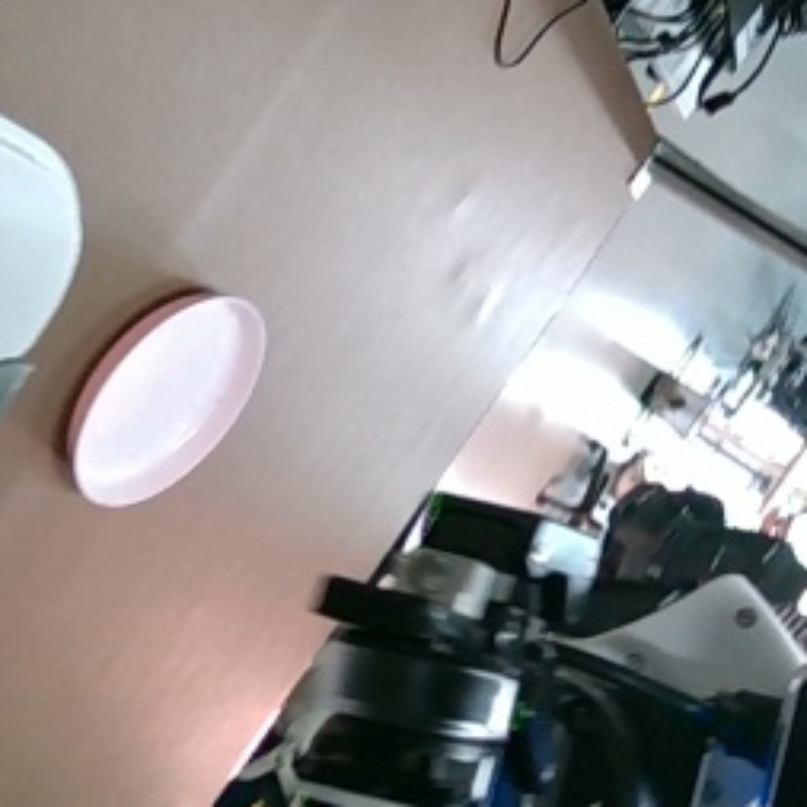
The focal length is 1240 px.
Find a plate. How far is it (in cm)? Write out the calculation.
Location: (167, 390)
Edge pixels: (77, 484), (253, 308)
Apparent size = √((253 − 77)² + (484 − 308)²) = 249 px
True size ≈ 18.9 cm
Depth = focal length × true size / apparent size = 1240 × 18.9 / 249 = 94.1 cm
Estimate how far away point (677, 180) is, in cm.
157.3
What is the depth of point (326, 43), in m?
0.866
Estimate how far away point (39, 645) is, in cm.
103.0
